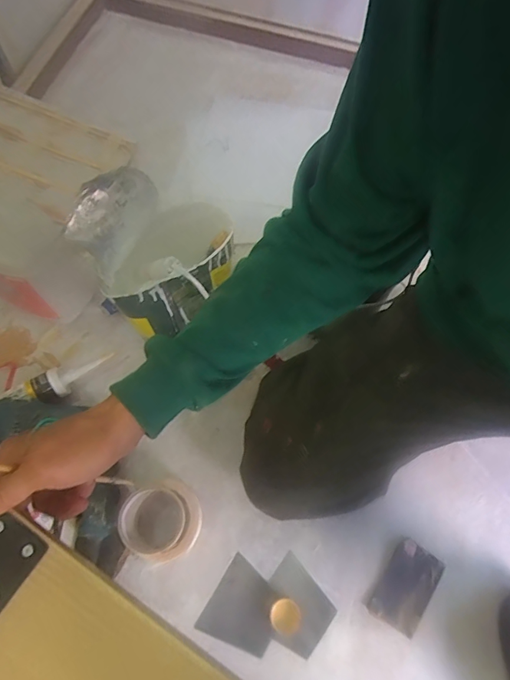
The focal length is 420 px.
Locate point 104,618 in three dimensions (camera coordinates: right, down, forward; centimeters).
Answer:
(-9.8, 18.3, 26.9)

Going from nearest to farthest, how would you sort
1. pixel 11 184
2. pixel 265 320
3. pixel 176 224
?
pixel 265 320 < pixel 176 224 < pixel 11 184

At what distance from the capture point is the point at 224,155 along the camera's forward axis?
91.4 cm

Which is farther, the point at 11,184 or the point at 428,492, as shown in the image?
the point at 11,184

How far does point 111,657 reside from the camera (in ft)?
0.856

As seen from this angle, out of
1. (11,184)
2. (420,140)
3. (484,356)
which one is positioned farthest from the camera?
(11,184)

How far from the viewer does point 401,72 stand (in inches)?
9.31

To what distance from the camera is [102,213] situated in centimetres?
50.3

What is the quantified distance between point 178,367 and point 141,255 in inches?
13.53

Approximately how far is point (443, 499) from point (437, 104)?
60.4 cm

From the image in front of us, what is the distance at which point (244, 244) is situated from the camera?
0.822m

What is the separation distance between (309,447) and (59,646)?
32.1cm

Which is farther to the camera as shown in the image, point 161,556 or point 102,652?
point 161,556

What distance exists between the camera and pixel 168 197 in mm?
833

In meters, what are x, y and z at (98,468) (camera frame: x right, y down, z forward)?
(-0.115, 0.095, 0.305)

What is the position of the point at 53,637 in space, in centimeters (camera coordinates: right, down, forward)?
(-12.9, 19.0, 26.3)

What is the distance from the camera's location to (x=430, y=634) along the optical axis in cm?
57.9

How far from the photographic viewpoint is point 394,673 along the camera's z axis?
1.832ft

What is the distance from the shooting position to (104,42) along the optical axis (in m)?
1.092

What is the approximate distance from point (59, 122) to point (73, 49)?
0.335 m

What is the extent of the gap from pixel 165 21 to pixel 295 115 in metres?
0.429

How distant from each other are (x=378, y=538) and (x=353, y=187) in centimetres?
53.4
